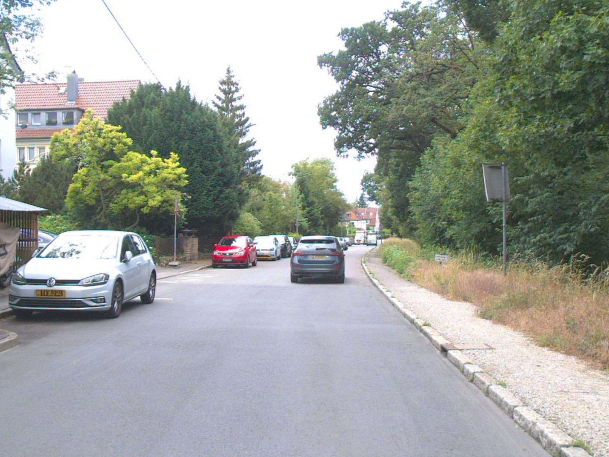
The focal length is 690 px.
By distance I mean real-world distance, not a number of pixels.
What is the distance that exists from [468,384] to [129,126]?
31.0 m

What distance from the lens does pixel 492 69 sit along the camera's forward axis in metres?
16.5

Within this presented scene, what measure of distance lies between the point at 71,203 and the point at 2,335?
21732 mm

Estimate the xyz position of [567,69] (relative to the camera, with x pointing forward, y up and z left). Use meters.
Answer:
(11.97, 2.64, -4.59)

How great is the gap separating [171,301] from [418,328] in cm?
621

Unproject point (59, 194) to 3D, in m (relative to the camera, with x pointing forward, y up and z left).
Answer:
(31.41, 1.46, 11.19)

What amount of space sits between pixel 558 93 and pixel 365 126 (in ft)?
157

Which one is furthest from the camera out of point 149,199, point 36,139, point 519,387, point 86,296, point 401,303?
point 36,139

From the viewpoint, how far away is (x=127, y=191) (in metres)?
29.4

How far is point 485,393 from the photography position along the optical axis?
22.1 ft

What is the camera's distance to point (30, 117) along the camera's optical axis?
51308 millimetres

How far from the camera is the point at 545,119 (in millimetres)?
14804

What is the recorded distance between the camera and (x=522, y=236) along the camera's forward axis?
2057 cm

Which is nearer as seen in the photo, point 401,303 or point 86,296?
point 86,296

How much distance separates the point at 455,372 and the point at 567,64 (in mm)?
7398

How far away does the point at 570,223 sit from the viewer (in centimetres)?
1858

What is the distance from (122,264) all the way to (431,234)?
1150 inches

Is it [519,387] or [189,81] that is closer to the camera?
[519,387]

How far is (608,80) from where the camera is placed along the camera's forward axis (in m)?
12.0

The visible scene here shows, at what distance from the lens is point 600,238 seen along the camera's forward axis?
62.2 feet

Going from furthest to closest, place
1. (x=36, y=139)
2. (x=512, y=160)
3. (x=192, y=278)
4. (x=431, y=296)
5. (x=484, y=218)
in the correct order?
(x=36, y=139) → (x=484, y=218) → (x=192, y=278) → (x=512, y=160) → (x=431, y=296)

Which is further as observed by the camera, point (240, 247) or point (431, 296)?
point (240, 247)

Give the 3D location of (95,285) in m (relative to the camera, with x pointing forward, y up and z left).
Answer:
(11.42, -0.91, 3.47)
